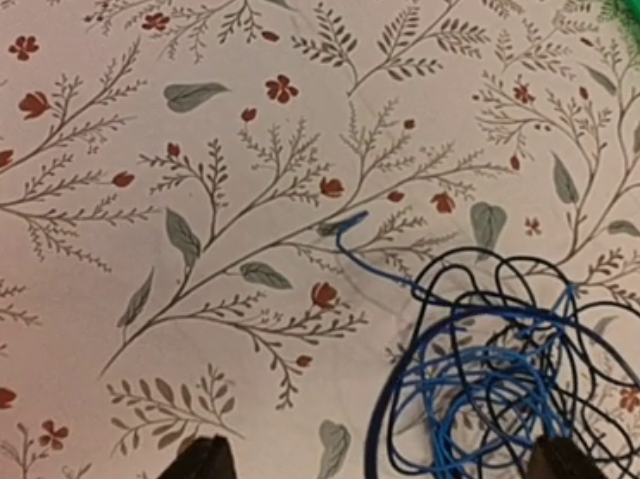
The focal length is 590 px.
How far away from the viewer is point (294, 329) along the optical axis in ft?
0.808

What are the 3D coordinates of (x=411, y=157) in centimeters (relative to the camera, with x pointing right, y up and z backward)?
(4.6, 4.1, -29.1)

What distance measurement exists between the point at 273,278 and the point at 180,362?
54mm

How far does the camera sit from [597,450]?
0.245 m

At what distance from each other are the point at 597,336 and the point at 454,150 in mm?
121

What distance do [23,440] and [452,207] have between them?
0.726ft

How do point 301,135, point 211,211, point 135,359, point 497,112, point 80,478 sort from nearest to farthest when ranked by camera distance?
point 80,478, point 135,359, point 211,211, point 301,135, point 497,112

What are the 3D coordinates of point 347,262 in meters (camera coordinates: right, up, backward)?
(0.012, -0.010, -0.262)

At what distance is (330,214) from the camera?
27.0 centimetres

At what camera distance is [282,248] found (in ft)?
0.852

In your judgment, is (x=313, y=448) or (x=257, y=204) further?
(x=257, y=204)

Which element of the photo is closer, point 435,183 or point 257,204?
point 257,204

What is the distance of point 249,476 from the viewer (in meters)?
0.219

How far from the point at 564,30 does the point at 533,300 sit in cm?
20.2

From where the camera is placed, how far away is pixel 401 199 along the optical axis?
28.0 cm

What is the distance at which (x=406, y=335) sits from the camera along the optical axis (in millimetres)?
253

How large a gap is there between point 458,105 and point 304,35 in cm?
9.4

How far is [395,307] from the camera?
258 millimetres

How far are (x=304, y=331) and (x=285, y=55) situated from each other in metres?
0.147

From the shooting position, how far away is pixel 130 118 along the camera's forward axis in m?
0.271

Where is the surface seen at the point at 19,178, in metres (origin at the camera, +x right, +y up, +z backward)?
(-0.140, 0.025, -0.249)

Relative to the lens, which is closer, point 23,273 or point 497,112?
point 23,273

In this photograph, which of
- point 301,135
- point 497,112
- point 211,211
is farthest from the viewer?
point 497,112
